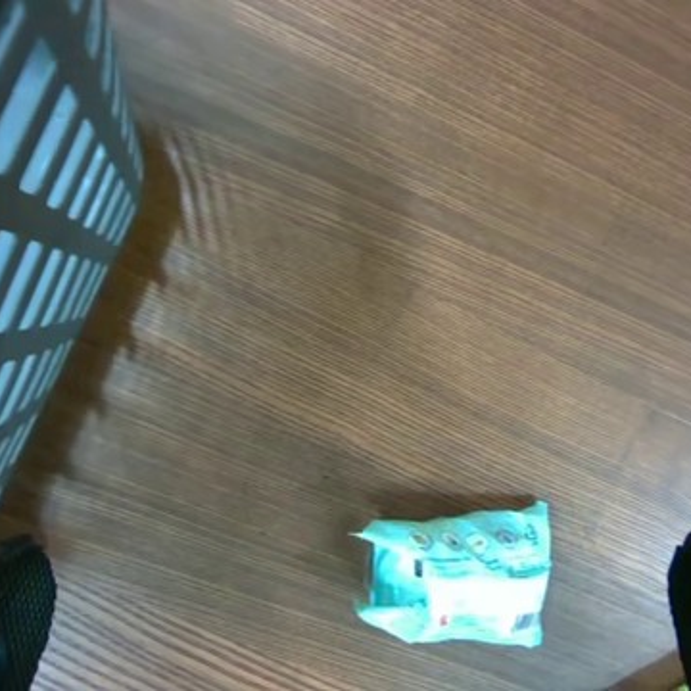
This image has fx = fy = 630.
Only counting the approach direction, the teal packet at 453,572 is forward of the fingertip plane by 6.3 inches.
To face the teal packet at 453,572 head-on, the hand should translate 1.8 inches to the right and 6.6 inches down.
